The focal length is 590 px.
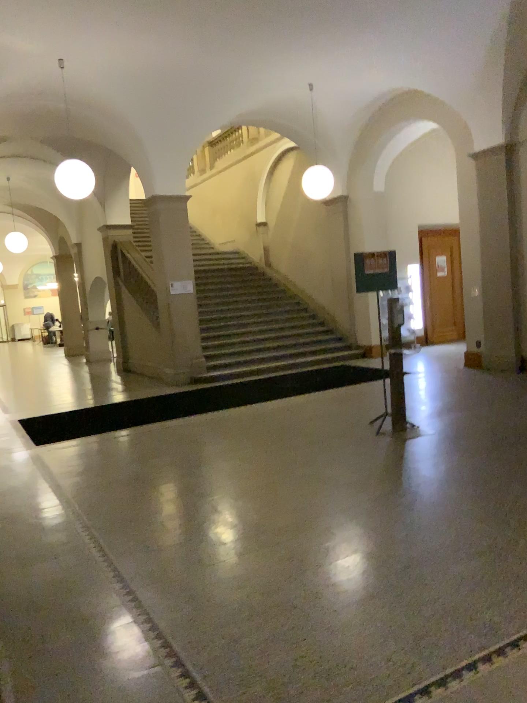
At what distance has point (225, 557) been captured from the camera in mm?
3328

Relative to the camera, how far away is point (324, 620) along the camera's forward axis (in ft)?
8.63

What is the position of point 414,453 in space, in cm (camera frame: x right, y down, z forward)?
(128, 92, 495)

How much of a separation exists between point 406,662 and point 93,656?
1302 mm

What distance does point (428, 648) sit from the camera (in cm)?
238

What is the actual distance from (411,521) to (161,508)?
1.73 meters

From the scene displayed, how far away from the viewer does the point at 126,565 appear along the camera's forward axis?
3312 millimetres

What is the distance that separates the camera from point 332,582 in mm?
2963

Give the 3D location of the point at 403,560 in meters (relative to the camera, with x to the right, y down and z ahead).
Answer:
(0.75, 1.16, 3.13)

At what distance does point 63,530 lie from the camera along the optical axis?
154 inches

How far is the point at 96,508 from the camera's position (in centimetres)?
428

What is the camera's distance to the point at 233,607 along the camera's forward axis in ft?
9.17

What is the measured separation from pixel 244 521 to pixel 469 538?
139 centimetres

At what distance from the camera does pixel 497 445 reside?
4938 mm

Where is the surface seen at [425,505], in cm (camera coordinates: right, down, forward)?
(108, 106, 386)
